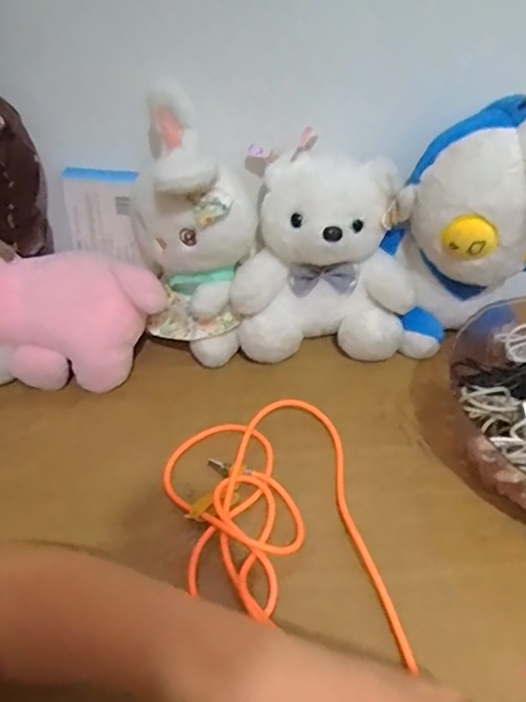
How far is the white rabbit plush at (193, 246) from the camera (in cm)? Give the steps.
Edge pixels: (156, 92), (215, 367)
Real span ~ 27.9 cm
Span in pixels = sqrt((215 - 156)**2 + (367 - 92)**2) = 281 px
Focal length ~ 540 px
Depth = focal length * real span / span in pixels = 540 * 27.9 / 281 = 53.6 cm
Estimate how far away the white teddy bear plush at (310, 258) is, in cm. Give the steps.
Edge pixels: (281, 157), (281, 361)
Real span ~ 20.9 cm
Span in pixels = 361 - 157 = 204 px
Depth = focal length * real span / span in pixels = 540 * 20.9 / 204 = 55.3 cm
